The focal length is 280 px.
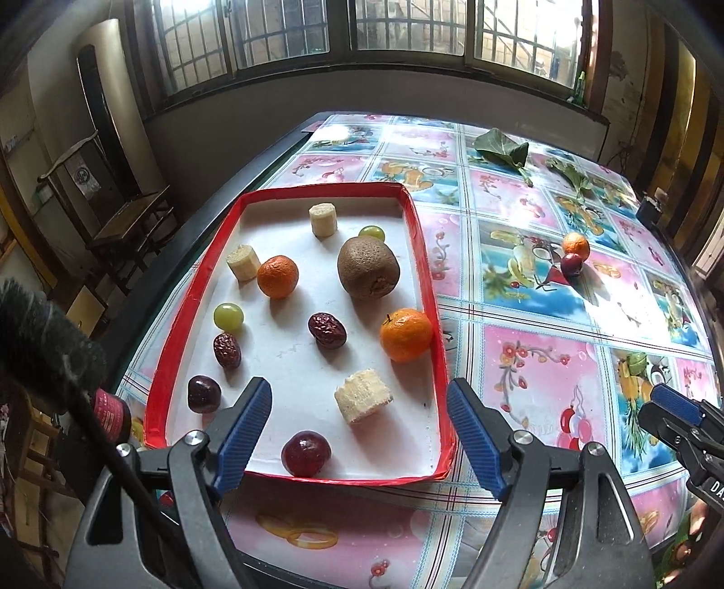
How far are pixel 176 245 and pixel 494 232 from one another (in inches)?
15.53

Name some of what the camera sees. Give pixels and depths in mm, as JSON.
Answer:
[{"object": "chair", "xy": [131, 218], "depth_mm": 938}, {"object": "brown kiwi", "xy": [368, 267], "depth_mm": 203}, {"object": "red-rimmed white tray", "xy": [427, 292], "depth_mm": 208}]

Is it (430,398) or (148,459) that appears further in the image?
(430,398)

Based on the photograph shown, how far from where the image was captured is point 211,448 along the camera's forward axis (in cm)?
6.6

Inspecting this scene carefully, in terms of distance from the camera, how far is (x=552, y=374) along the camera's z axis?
18.2 centimetres

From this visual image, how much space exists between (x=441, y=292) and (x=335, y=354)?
10.6 cm

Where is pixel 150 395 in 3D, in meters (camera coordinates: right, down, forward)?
(-0.152, 0.064, 0.153)

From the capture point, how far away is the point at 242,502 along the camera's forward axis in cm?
13.8

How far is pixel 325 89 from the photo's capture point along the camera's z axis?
1.030 meters

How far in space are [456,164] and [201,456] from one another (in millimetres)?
482

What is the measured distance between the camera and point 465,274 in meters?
0.249

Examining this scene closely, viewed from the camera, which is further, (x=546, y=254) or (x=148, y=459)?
(x=546, y=254)

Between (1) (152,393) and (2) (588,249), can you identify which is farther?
(2) (588,249)

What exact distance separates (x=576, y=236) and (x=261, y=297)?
13.33 inches

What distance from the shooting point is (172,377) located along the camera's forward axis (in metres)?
0.180

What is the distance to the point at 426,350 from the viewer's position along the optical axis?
0.198 meters

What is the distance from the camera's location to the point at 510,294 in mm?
233

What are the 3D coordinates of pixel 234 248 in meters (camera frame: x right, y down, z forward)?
(-0.140, -0.065, 0.285)
